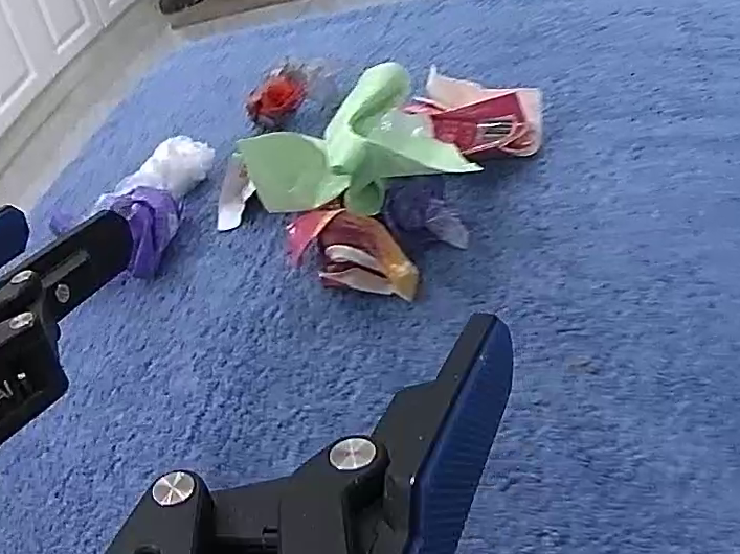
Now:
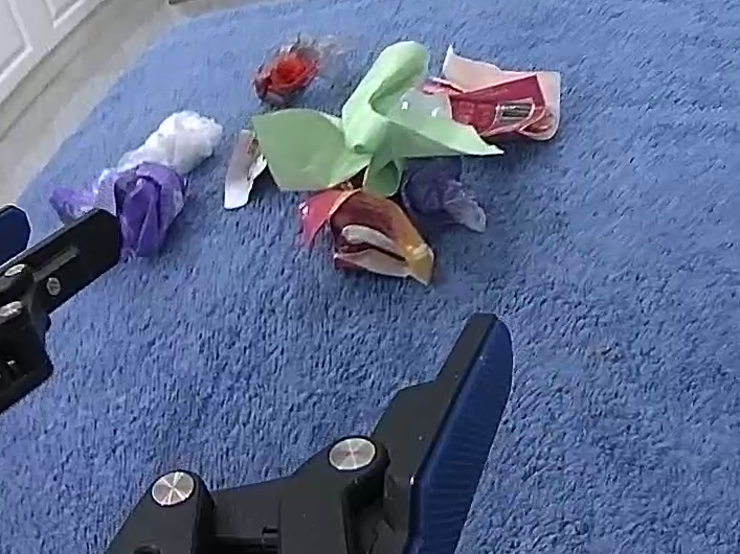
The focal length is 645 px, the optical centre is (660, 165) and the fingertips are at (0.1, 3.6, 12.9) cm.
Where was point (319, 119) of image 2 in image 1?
[302, 142]
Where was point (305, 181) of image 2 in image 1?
[290, 202]
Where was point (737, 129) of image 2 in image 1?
[718, 139]
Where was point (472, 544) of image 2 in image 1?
[459, 551]
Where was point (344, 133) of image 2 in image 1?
[326, 154]
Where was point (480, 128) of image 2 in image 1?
[463, 146]
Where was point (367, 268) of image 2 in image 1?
[352, 286]
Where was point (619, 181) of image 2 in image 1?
[600, 194]
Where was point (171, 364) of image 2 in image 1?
[166, 383]
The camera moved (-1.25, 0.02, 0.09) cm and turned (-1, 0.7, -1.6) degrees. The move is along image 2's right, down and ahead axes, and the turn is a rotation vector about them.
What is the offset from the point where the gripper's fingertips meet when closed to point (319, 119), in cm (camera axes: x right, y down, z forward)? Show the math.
Same point in image 1: (302, 142)
Lens distortion: too large to triangulate
Estimated depth ≈ 23.8 cm
Right of the camera ≈ -14.0 cm
Down from the camera ≈ -1.9 cm
Offset = (right, down, depth) − fingertips = (-14.0, -1.9, 23.8) − (0.1, 3.6, 12.9) = (-14.1, -5.5, 10.9) cm
Between the fingers? no
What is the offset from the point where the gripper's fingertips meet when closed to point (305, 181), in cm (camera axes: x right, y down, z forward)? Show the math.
Same point in image 1: (290, 202)
Lens distortion: too large to triangulate
Estimated depth ≈ 24.4 cm
Right of the camera ≈ -15.1 cm
Down from the camera ≈ 0.7 cm
Offset = (right, down, depth) − fingertips = (-15.1, 0.7, 24.4) − (0.1, 3.6, 12.9) = (-15.2, -2.9, 11.5) cm
Between the fingers? no
